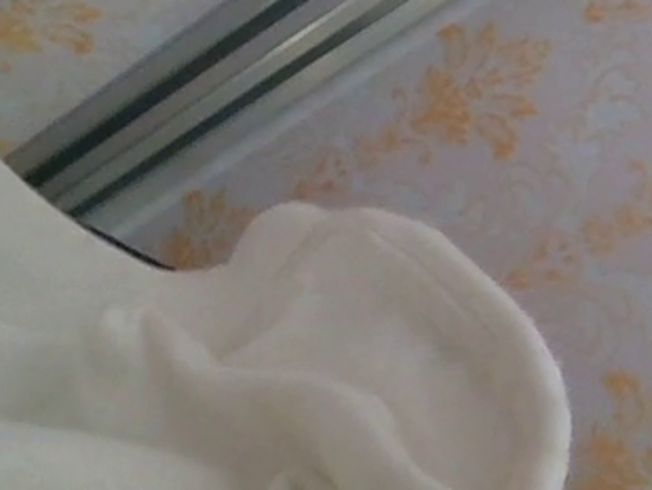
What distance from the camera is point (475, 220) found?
0.928ft

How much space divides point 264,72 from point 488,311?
24.8 centimetres

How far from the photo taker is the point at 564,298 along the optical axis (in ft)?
0.851

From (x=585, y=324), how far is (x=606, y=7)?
10.9 cm

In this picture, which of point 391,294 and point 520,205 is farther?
point 520,205

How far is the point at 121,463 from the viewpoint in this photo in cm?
8.6

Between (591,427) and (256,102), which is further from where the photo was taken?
(256,102)

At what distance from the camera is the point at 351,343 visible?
98 millimetres

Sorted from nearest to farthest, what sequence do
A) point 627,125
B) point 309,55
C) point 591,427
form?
1. point 591,427
2. point 627,125
3. point 309,55

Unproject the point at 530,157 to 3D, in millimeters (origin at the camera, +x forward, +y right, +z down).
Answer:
(279, 70, -30)

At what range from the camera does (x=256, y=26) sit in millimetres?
318

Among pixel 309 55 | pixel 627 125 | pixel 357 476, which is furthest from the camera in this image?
pixel 309 55

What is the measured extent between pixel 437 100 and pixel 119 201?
14.2cm

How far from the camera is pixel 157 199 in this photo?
1.167 feet

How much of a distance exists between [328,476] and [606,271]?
7.61 inches

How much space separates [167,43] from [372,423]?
27.5cm

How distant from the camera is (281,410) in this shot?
0.294 feet

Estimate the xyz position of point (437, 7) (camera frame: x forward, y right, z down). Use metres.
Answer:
(0.306, 0.041, -0.086)

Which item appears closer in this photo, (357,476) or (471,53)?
(357,476)

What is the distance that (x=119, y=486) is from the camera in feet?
0.275

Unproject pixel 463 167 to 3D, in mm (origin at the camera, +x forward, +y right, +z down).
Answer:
(291, 49, -27)

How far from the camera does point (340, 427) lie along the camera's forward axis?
8.4cm

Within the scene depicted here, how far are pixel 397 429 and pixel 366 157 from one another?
23.3cm
